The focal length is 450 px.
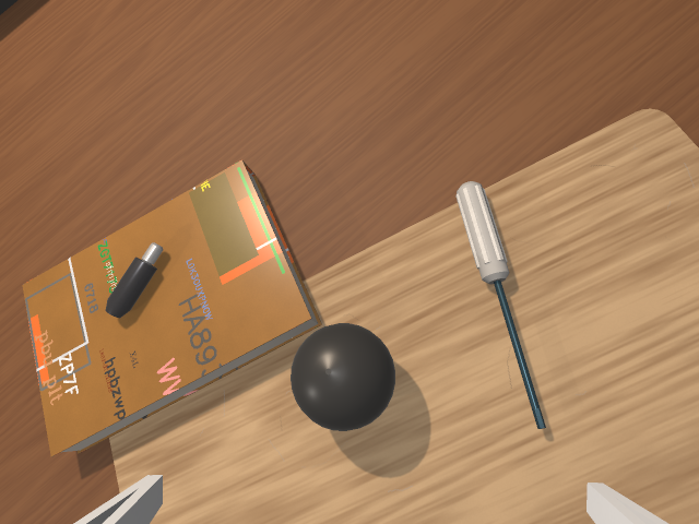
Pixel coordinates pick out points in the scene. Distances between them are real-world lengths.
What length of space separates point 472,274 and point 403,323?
0.051 metres

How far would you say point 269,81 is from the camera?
0.361m

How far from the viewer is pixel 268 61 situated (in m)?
0.368

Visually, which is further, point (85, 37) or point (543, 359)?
point (85, 37)

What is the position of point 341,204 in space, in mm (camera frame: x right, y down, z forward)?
(-6, -40, 312)

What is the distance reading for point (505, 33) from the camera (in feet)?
1.056

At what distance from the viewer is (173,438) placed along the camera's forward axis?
289 millimetres

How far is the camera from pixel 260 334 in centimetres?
27.2

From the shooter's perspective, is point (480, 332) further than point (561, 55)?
No

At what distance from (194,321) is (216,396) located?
5.1 centimetres

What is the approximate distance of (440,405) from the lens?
0.256 metres

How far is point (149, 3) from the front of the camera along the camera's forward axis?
0.426m

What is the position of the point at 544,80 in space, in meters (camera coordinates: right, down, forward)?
(0.131, -0.122, 0.303)

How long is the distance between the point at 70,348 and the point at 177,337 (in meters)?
0.080

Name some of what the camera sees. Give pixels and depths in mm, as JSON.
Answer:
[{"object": "ball", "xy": [343, 377], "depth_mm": 218}, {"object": "book", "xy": [177, 319], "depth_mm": 289}, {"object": "screwdriver", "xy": [493, 269], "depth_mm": 256}, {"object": "plug", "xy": [133, 282], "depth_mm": 289}]

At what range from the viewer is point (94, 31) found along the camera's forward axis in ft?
1.420

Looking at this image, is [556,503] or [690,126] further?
[690,126]

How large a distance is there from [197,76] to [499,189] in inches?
10.52
